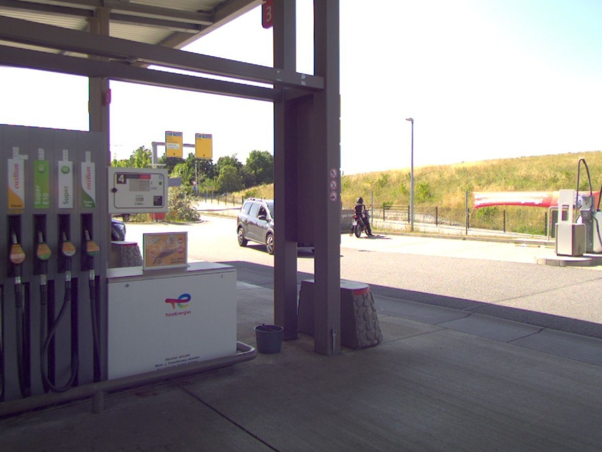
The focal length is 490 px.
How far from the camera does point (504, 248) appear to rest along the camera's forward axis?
53.4 feet

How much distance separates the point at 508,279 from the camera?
1009 cm

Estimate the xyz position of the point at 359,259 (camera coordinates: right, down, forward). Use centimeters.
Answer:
(158, 87, 1369)

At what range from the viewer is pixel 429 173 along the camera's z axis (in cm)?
5868

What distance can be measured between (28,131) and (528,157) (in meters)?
63.9

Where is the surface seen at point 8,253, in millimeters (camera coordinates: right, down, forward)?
(-2028, 186, 3308)

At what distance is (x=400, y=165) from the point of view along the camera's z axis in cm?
6501

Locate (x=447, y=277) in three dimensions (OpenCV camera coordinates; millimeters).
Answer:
(2983, 1006, 10389)

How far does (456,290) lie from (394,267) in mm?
2993

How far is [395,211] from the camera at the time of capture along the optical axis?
44605 millimetres

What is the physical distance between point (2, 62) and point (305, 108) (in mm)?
3018

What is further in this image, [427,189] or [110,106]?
[427,189]

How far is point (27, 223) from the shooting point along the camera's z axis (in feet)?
11.1

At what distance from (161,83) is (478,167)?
2079 inches

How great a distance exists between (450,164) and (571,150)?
15.5 meters

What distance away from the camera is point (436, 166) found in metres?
59.1

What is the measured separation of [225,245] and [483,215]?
28.7 metres

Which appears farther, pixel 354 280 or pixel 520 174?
pixel 520 174

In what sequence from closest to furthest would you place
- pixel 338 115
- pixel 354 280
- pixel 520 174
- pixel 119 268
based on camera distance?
1. pixel 119 268
2. pixel 338 115
3. pixel 354 280
4. pixel 520 174

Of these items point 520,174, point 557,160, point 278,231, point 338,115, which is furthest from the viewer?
point 557,160

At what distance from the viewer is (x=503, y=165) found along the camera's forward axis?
5426 centimetres

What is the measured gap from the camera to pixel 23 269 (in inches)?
130
